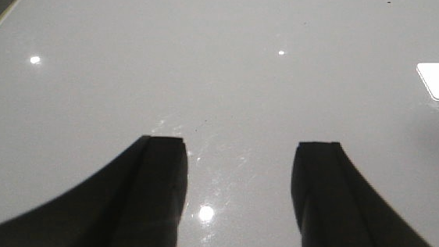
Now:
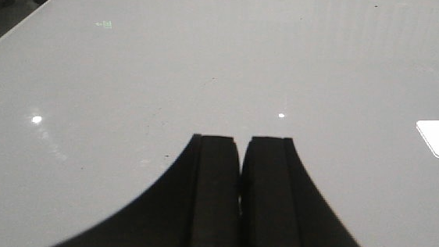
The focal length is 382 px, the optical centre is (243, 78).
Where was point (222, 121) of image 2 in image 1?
[219, 188]
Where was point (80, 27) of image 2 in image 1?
[62, 36]
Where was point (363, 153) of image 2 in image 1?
hidden
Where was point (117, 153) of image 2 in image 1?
hidden
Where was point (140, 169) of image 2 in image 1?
out of view
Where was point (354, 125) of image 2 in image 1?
hidden
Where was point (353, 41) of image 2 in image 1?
[363, 59]
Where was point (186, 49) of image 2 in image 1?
[179, 71]
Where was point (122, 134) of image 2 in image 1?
hidden
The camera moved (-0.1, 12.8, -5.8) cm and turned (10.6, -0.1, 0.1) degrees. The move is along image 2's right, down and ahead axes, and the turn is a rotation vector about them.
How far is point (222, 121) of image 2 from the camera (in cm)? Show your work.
In image 1: (219, 188)
Lens distortion: small
With the camera's turn undone = (219, 188) rotated by (-10.6, 0.1, -0.1) degrees = (218, 270)
Disparity in y = 270 - 121 = 149 px
Pixels from centre = 270 - 78 = 192 px
Depth = (focal length * move down - pixels from centre * move ahead) / disparity = (382 * 12.8 - 192 * (-5.8)) / 149 = (4889.6 - (-1113.6)) / 149 = 6003.2 / 149 = 40.3 cm
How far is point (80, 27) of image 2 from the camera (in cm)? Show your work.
In image 1: (62, 36)
Lens distortion: small
With the camera's turn undone = (62, 36) rotated by (-10.6, 0.1, -0.1) degrees = (63, 107)
Disparity in y = 107 - 27 = 80 px
Pixels from centre = 107 - 78 = 29 px
Depth = (focal length * move down - pixels from centre * move ahead) / disparity = (382 * 12.8 - 29 * (-5.8)) / 80 = (4889.6 - (-168.2)) / 80 = 5057.8 / 80 = 63.2 cm
